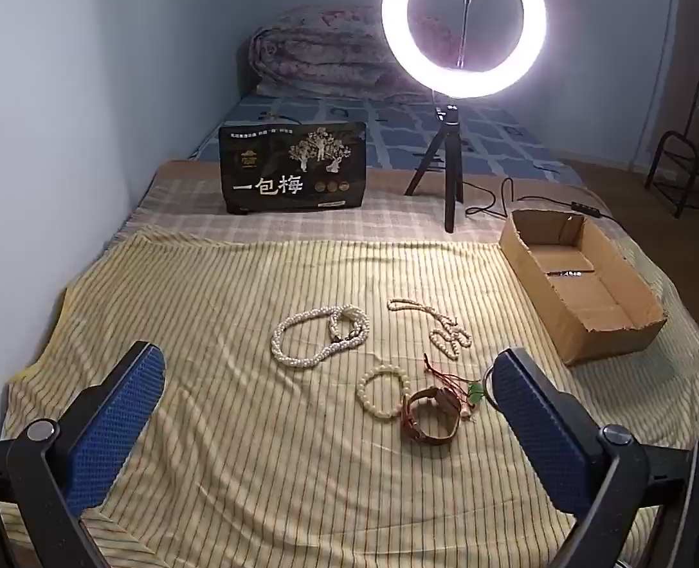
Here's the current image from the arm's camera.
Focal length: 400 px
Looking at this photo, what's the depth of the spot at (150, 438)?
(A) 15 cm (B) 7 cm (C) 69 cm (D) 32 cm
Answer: (D) 32 cm
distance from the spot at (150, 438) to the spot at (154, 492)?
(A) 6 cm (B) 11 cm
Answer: (A) 6 cm
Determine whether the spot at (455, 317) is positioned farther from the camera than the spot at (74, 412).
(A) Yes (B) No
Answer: (A) Yes
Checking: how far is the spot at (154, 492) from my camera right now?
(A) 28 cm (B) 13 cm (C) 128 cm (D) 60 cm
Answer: (A) 28 cm
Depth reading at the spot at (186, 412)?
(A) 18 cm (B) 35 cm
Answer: (B) 35 cm
